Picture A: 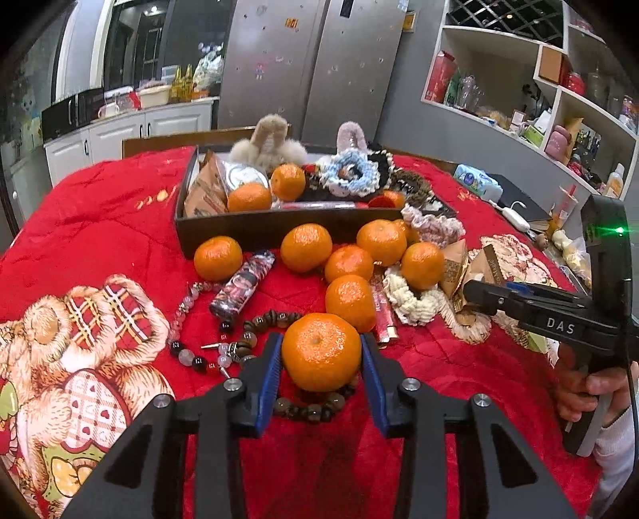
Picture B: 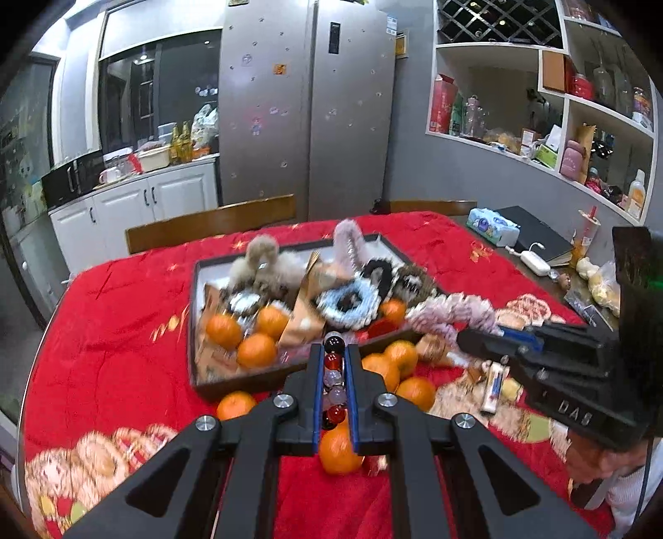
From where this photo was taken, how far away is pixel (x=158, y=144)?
Around 45.6in.
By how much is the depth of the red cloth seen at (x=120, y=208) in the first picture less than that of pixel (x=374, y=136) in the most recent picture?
38.4in.
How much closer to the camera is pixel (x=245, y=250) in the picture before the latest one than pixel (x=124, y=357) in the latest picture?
1.2in.
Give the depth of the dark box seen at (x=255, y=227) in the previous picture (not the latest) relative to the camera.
Around 7.4in.
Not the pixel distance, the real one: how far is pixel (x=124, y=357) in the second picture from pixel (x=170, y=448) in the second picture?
Around 11.0in.
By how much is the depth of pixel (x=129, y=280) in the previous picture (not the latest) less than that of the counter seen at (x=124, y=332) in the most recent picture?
4.4in.
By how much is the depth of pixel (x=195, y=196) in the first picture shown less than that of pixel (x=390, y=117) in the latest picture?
38.2in.
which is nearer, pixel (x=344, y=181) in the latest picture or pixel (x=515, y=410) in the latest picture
Pixel (x=515, y=410) in the latest picture.
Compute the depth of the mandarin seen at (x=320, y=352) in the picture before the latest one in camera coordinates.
Around 3.9in.
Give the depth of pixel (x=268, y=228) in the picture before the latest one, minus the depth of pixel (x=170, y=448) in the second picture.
5.6in.
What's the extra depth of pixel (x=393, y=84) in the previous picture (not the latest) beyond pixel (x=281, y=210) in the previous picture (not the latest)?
Around 34.8in.
